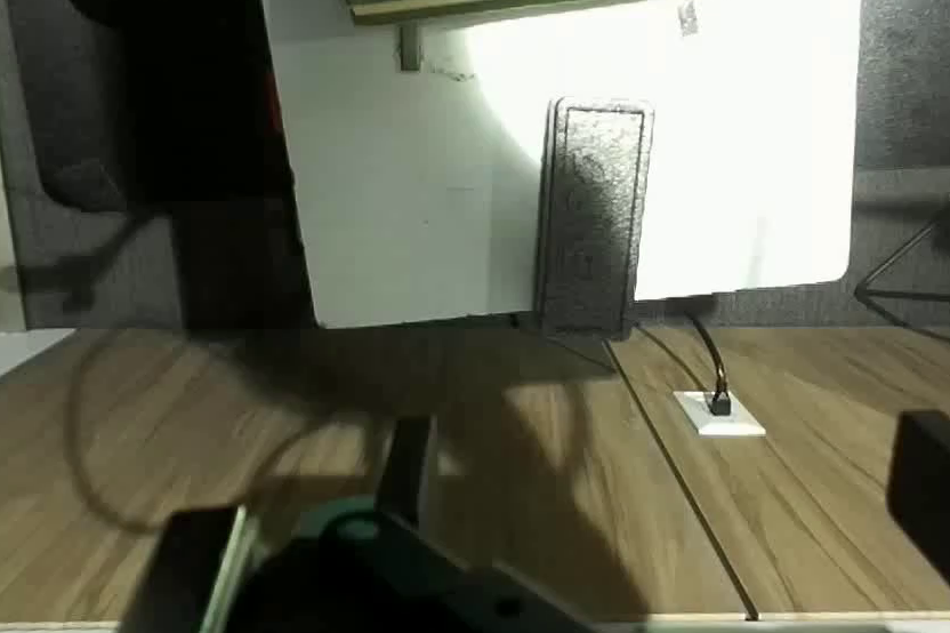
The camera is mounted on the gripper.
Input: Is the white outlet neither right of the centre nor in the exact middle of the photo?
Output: no
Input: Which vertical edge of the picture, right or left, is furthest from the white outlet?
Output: left
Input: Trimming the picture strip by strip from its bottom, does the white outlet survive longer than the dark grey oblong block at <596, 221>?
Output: no
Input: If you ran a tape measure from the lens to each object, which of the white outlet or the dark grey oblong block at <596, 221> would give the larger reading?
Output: the white outlet
